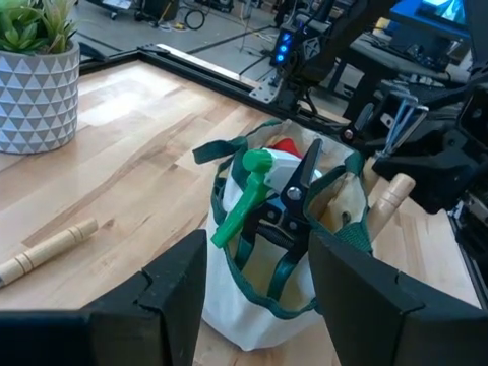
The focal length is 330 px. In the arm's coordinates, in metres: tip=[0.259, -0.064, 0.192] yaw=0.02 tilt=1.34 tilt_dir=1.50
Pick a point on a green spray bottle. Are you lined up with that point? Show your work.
Green spray bottle: pixel (246, 191)
Going straight down, the gripper lands: below the image
Error right in the image: about 0.019 m
Error up in the image: about 0.103 m
Image right, in the arm's axes = (cos(yaw), sin(yaw)) = (cos(0.02), sin(0.02)) = (1.000, 0.020)
Image up, in the arm's axes = (-sin(yaw), cos(yaw)) = (-0.020, 1.000)
Move = error right * image right + error up * image up = 0.019 * (1.000, 0.020) + 0.103 * (-0.020, 1.000) = (0.017, 0.103) m
New position = tip + move = (0.259, -0.064) + (0.017, 0.103) = (0.276, 0.039) m
Distance to move = sqrt(0.017^2 + 0.103^2) = 0.104 m
Lined up (within 0.02 m)? 0.104 >= 0.02, so no
